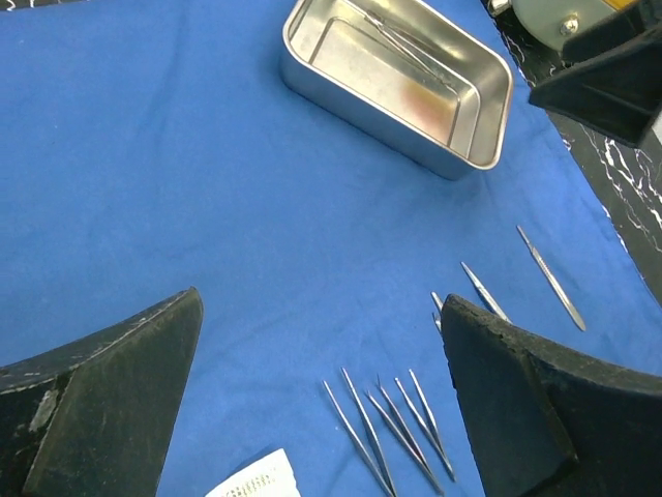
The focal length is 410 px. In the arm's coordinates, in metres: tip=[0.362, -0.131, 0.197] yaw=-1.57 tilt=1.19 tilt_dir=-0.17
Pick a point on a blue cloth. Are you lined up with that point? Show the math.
Blue cloth: at (167, 168)
Going straight down, the gripper lands at: (229, 336)
Offset right in the image ≈ -0.058 m
Offset up in the image ≈ 0.129 m
Image right, in the arm's axes = (cos(yaw), sin(yaw)) = (cos(-1.57), sin(-1.57)) = (0.001, -1.000)
Image up, in the arm's axes = (-sin(yaw), cos(yaw)) = (1.000, 0.001)
Move = offset right · image right + offset up · image up = -0.058 · (0.001, -1.000) + 0.129 · (1.000, 0.001) = (0.129, 0.058) m
Target = tip + move = (0.362, -0.131) + (0.129, 0.058) = (0.491, -0.073) m
Length of the move = √(0.129² + 0.058²) = 0.141 m
Lined up (within 0.02 m)? 0.141 ≥ 0.02, so no
